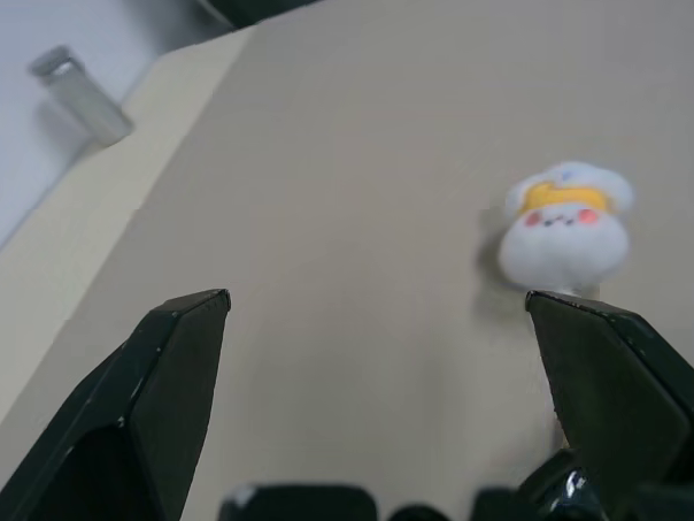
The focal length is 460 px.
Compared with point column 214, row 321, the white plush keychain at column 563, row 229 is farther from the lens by 9.5 cm.
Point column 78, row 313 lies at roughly 38.7 cm from the camera.
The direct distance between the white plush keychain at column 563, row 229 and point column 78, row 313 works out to 38.4 cm.
